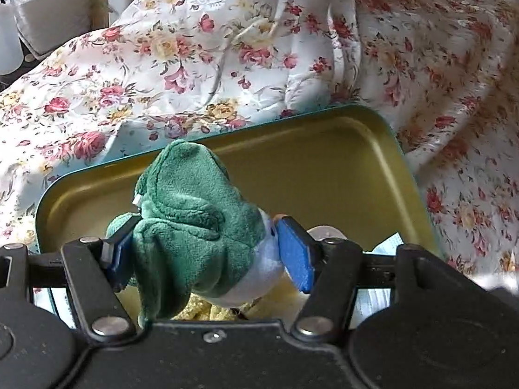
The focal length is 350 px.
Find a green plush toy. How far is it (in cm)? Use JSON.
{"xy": [193, 212], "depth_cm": 13.0}
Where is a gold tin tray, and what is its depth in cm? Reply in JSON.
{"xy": [328, 156], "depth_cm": 30.0}
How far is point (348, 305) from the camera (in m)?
0.067
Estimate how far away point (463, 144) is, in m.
0.356
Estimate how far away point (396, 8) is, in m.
0.352
